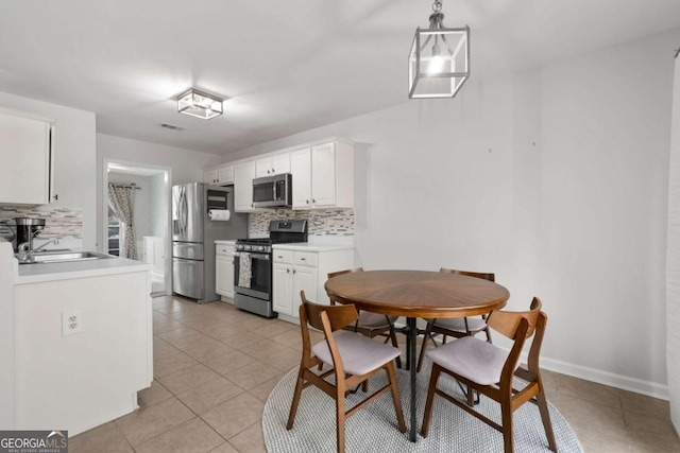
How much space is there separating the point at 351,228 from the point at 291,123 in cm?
156

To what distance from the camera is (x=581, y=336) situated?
228 centimetres

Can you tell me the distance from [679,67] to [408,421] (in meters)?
2.53

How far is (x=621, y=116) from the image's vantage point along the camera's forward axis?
213cm

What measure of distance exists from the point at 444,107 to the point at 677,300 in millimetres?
2208

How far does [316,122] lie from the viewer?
3781 mm

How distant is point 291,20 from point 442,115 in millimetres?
1715

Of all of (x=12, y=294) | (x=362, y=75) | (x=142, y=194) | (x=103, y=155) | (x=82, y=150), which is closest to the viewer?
(x=12, y=294)

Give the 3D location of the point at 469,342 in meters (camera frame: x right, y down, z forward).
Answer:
(0.75, 0.67, 1.71)

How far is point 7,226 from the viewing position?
291 centimetres

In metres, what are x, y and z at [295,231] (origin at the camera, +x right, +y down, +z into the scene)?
(-0.62, 0.07, 4.18)

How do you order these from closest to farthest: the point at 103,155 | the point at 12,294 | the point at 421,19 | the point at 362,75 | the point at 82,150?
the point at 12,294 < the point at 421,19 < the point at 362,75 < the point at 82,150 < the point at 103,155

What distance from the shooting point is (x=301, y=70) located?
2.50 metres

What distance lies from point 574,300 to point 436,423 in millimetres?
1498

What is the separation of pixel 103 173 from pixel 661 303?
19.7ft

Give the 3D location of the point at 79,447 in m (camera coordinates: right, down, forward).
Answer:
(-1.39, 1.18, 1.58)

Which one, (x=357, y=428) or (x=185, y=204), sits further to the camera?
(x=185, y=204)

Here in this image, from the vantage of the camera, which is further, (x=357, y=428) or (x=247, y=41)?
(x=247, y=41)

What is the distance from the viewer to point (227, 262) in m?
4.38

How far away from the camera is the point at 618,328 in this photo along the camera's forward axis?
215 cm

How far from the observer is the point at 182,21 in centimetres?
188

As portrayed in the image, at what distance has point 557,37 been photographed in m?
2.06

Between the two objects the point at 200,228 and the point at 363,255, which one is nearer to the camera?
the point at 363,255
